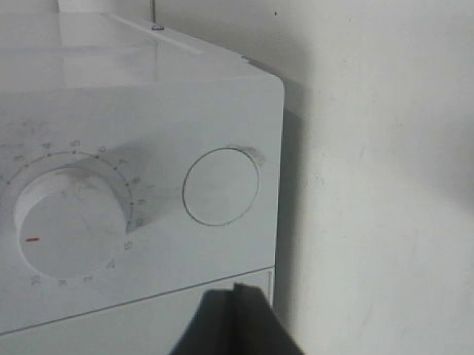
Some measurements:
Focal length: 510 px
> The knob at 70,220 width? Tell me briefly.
Best guess: 35mm.
